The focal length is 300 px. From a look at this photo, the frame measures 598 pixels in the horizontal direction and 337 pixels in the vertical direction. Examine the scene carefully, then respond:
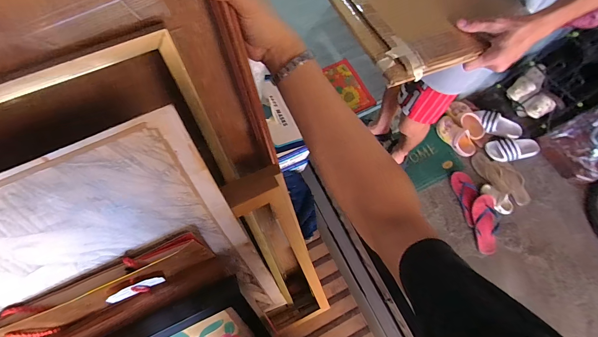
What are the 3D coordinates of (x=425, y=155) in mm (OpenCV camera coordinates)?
(647, -65, 1585)

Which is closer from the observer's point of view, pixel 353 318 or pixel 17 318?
pixel 17 318

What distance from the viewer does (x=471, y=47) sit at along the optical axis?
50.5 centimetres

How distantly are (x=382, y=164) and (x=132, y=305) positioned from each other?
347 millimetres

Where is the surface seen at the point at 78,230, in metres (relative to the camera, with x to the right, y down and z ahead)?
(-0.212, 0.060, 0.275)

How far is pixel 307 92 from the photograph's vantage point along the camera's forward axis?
0.331 meters

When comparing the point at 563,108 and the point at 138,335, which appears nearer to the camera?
the point at 138,335

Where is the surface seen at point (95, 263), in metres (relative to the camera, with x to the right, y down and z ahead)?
(-0.216, 0.101, 0.303)

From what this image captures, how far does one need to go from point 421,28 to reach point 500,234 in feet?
4.466

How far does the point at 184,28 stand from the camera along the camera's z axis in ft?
0.939

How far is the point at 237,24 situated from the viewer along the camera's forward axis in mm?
285

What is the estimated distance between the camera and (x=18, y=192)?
0.237m

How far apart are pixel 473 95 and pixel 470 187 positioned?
2.192 ft

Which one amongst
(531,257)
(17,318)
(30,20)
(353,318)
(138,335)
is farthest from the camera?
(531,257)

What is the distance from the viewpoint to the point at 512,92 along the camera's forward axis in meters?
1.610

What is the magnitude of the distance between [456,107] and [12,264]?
1795mm

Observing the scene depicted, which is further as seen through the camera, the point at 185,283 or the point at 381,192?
the point at 185,283

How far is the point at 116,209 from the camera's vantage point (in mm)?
277

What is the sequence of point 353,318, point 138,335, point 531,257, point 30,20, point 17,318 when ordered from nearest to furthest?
point 30,20, point 17,318, point 138,335, point 353,318, point 531,257

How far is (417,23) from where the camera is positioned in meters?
0.530

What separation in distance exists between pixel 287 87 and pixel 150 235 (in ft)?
0.723

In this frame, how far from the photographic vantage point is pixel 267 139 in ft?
1.237

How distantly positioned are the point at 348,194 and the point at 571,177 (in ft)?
6.049
